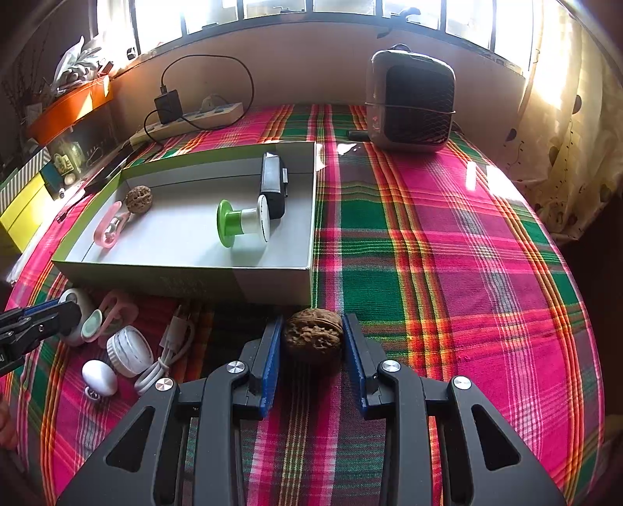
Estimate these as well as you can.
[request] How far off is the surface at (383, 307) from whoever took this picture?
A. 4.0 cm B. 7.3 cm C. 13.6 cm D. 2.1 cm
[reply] C. 13.6 cm
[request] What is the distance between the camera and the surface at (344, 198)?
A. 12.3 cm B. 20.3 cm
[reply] B. 20.3 cm
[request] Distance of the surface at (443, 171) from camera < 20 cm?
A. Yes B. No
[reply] B. No
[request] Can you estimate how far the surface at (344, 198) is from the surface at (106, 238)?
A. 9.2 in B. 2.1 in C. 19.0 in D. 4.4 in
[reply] A. 9.2 in
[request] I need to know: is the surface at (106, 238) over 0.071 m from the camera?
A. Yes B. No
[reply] A. Yes
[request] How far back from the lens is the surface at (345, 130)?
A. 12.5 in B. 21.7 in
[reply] A. 12.5 in
